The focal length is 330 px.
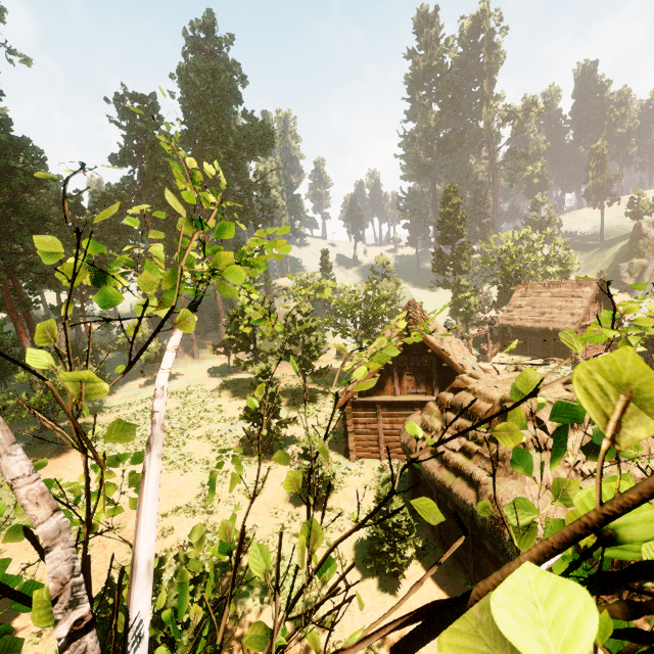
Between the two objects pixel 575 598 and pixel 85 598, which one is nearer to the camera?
pixel 575 598

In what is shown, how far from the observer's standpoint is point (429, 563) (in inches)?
489

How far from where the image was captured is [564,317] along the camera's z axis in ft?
107

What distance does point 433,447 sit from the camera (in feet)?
8.39

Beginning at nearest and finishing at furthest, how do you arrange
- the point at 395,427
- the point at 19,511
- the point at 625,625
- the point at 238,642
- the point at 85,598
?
1. the point at 85,598
2. the point at 625,625
3. the point at 19,511
4. the point at 238,642
5. the point at 395,427

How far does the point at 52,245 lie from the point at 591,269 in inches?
3365

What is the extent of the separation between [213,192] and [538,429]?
10.8 meters

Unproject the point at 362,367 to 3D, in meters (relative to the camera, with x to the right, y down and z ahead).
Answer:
(0.37, 0.42, 3.42)

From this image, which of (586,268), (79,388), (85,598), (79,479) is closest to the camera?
(79,388)

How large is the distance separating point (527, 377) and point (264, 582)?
13481 millimetres

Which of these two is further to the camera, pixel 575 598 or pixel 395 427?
pixel 395 427

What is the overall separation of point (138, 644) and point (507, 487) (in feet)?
32.8

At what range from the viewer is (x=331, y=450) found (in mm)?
20859

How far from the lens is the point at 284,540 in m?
14.3

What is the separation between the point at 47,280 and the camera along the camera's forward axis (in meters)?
37.8

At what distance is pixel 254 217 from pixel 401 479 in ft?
172

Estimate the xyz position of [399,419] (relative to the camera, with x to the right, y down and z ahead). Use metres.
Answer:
(4.05, 5.20, 18.39)

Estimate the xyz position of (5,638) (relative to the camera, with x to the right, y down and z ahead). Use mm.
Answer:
(-2378, 2303, 2420)

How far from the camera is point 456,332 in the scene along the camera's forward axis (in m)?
55.9

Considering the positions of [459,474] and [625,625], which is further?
[459,474]

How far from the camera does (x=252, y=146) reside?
56281 millimetres

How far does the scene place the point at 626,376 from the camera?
100 cm

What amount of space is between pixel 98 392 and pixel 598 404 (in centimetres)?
180
